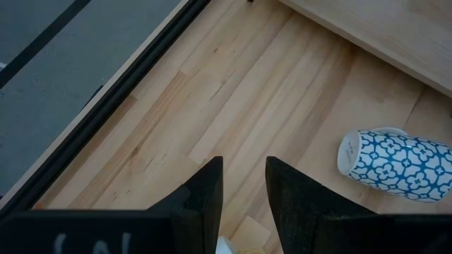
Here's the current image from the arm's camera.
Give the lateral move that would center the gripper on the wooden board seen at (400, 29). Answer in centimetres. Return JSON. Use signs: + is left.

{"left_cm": -25.8}

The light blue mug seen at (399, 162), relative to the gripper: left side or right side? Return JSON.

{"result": "right"}

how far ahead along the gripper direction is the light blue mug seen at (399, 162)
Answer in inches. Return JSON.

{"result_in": 5.7}

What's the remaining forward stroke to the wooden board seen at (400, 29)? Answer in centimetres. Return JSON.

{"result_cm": 28.9}

